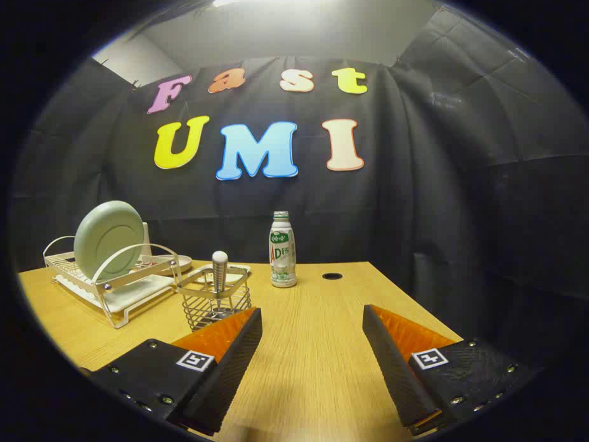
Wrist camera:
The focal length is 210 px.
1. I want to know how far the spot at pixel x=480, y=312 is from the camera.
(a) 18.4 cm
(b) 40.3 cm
(b)
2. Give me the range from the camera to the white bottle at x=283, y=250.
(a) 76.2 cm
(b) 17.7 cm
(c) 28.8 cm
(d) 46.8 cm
(d)
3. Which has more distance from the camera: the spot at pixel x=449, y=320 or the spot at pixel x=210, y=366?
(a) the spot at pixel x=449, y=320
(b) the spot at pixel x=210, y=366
(a)
